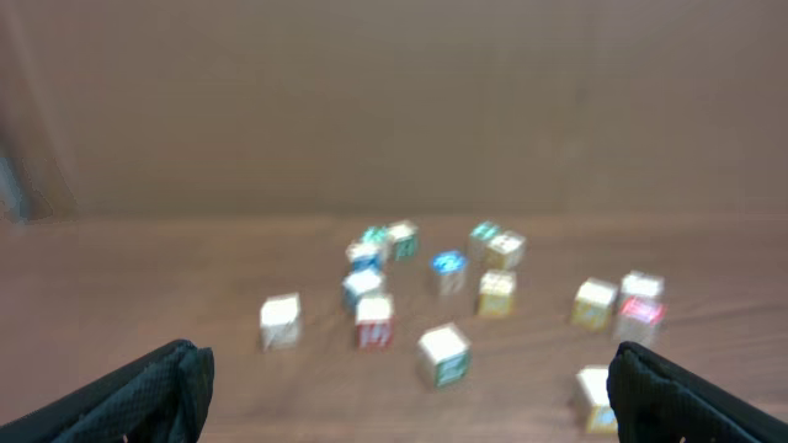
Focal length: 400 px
**Question:** The white cube seen at (x=280, y=311) — left of the gripper or not? Reply YES or NO.
**Answer:** YES

**Question:** The white cube seen at (x=280, y=311): how far in front of the fingers, along the direction the hand points, in centimeters? Leave out the unit.
**Answer:** 22.3

**Question:** Left of the end effector or right of it, where's the blue-edged cube seen at (x=450, y=262)?
**Answer:** right

**Question:** how far in front of the tool tip is the blue-edged cube seen at (x=450, y=262), along the approach
(in centimeters) Leave out the unit.
**Answer:** 30.7

